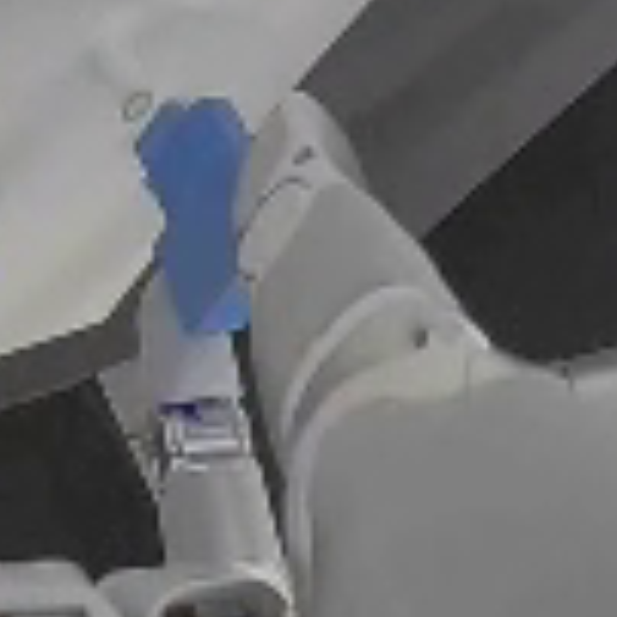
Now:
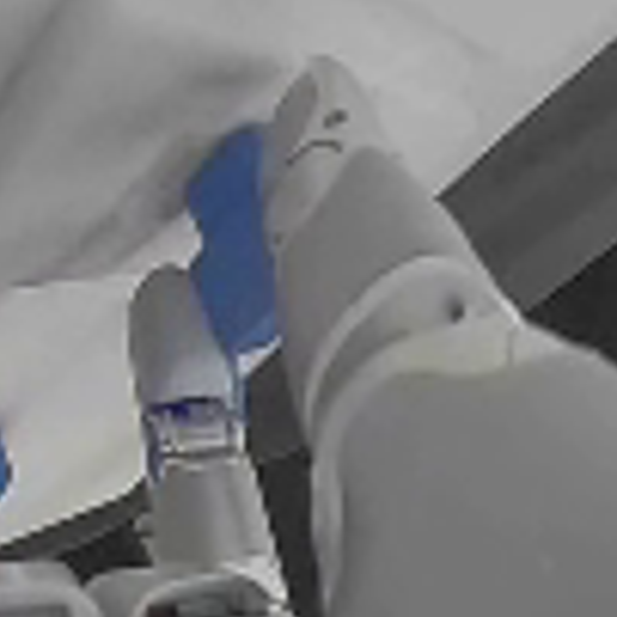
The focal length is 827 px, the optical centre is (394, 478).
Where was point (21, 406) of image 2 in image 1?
[0, 161]
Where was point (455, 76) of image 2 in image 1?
out of view
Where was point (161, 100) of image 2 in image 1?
out of view
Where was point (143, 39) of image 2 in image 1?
out of view
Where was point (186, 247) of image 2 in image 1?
out of view
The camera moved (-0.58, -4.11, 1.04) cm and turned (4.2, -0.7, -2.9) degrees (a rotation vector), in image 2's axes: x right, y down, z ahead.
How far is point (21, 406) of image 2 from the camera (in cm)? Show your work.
In image 1: (0, 161)
Lens distortion: too large to triangulate
Depth ≈ 19.7 cm
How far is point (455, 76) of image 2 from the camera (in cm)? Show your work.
In image 1: out of view, so can't triangulate
Depth ≈ 17.8 cm
